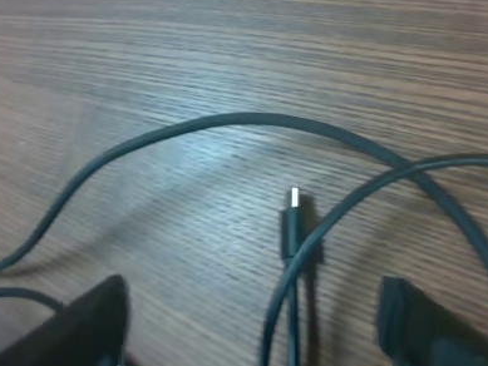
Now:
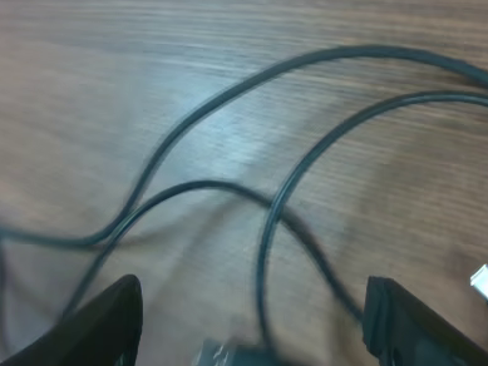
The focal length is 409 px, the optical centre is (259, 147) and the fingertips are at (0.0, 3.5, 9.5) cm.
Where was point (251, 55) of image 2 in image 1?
[193, 106]
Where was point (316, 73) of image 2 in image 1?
[253, 129]
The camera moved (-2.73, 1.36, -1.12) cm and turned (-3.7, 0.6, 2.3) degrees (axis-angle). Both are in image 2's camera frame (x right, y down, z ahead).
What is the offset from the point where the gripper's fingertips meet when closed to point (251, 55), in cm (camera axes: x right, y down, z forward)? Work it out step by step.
Same point in image 1: (193, 106)
Lens distortion: small
Corrected for the turn = (193, 106) rotated by (3.7, -0.6, -2.3) degrees = (186, 82)
Parallax in x = 186 − 251 = -65 px
Pixels from centre = 186 − 259 = -73 px
Depth = (focal length × move right − pixels from centre × move ahead) / parallax = (409 × (-2.73) − (-73) × (-1.12)) / (-65) = (-1116.57 − 81.76) / (-65) = -1198.33 / (-65) = 18.4 cm
Right of the camera = (x − centre x) × depth / focal length = (251 − 259) × 18.4 / 409 = -0.4 cm
Down from the camera = (y − centre y) × depth / focal length = (55 − 147) × 18.4 / 409 = -4.1 cm
Offset = (right, down, depth) − fingertips = (-0.4, -4.1, 18.4) − (0.0, 3.5, 9.5) = (-0.4, -7.6, 8.9) cm
Would closing now pinch that exact spot? no
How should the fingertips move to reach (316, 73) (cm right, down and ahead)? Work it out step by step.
Same point in image 1: (253, 129)
Lens distortion: small
Corrected for the turn = (253, 129) rotated by (3.7, -0.6, -2.3) degrees = (247, 103)
Parallax in x = 247 − 316 = -69 px
Pixels from centre = 247 − 259 = -12 px
Depth = (focal length × move right − pixels from centre × move ahead) / parallax = (409 × (-2.73) − (-12) × (-1.12)) / (-69) = (-1116.57 − 13.44) / (-69) = -1130.01 / (-69) = 16.4 cm
Right of the camera = (x − centre x) × depth / focal length = (316 − 259) × 16.4 / 409 = 2.3 cm
Down from the camera = (y − centre y) × depth / focal length = (73 − 147) × 16.4 / 409 = -3.0 cm
Offset = (right, down, depth) − fingertips = (2.3, -3.0, 16.4) − (0.0, 3.5, 9.5) = (2.3, -6.5, 6.9) cm
Would closing now pinch that exact spot? no
